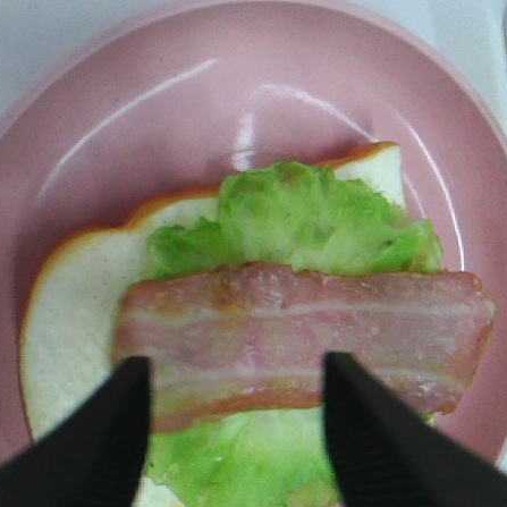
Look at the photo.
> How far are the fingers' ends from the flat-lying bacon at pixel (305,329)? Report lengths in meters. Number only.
0.051
